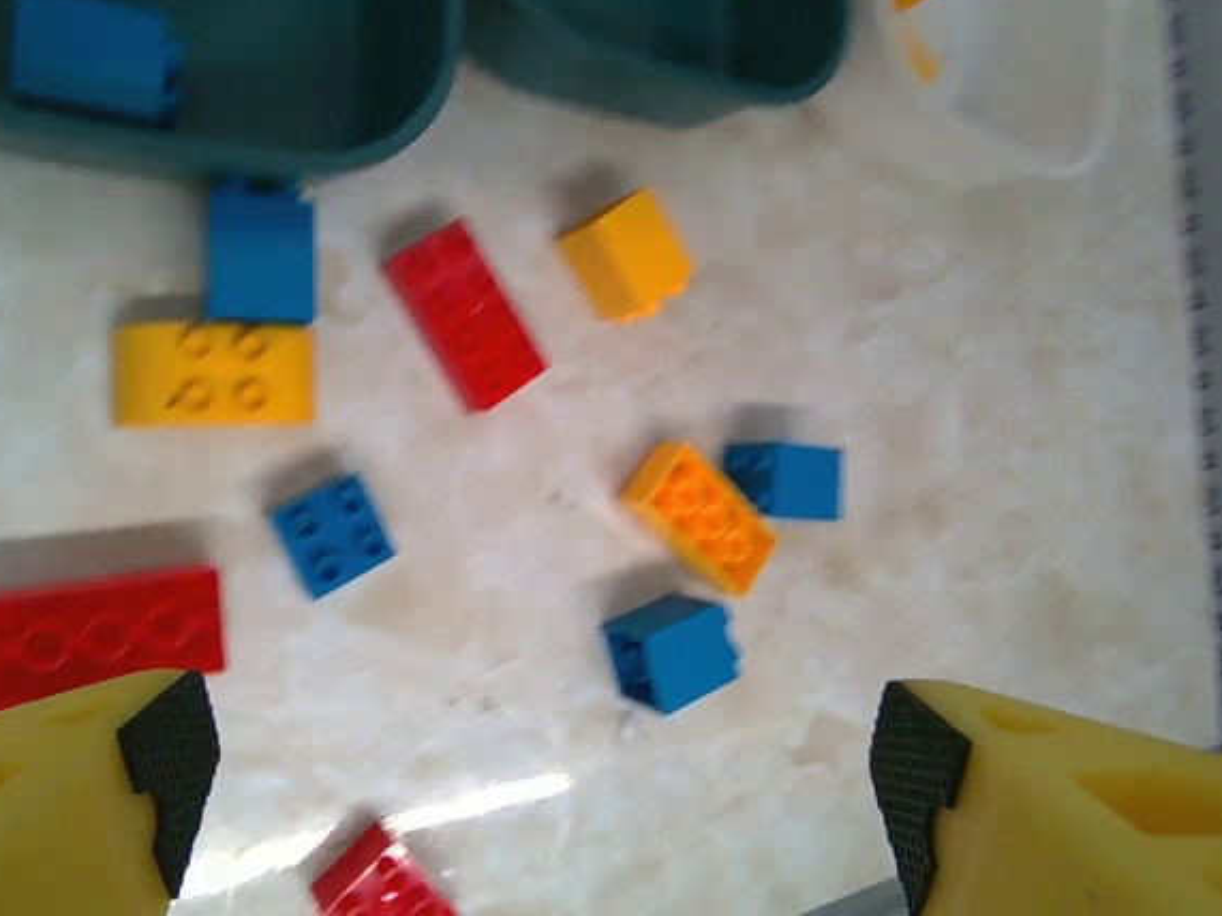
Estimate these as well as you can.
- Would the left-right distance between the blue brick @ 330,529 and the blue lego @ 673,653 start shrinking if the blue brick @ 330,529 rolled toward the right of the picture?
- Yes.
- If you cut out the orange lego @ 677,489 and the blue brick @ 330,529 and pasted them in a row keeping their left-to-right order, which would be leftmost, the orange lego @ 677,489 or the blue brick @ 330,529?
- The blue brick.
